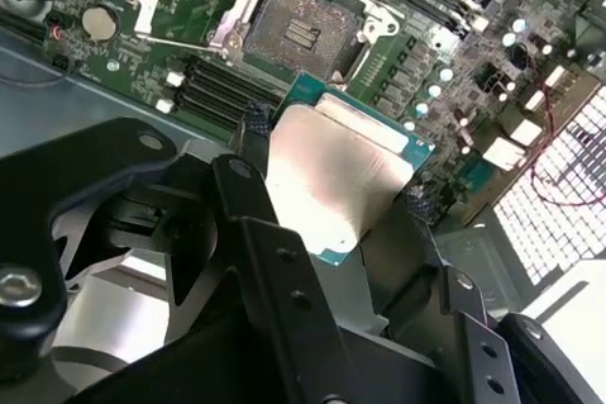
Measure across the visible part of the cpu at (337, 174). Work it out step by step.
Actual size ≈ 4.3 cm
Endpoints: (274, 126), (385, 211)
Size in the image = √((385 - 274)² + (211 - 126)²) = 140 px
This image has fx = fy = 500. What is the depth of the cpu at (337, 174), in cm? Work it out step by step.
Distance = focal length · actual size / size in the image = 500 · 4.3 / 140 = 15.4 cm
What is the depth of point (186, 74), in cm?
31.8
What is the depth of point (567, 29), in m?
0.303
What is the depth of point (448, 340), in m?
0.097
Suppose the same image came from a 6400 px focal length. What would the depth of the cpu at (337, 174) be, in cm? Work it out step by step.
Distance = focal length · actual size / size in the image = 6400 · 4.3 / 140 = 196.6 cm
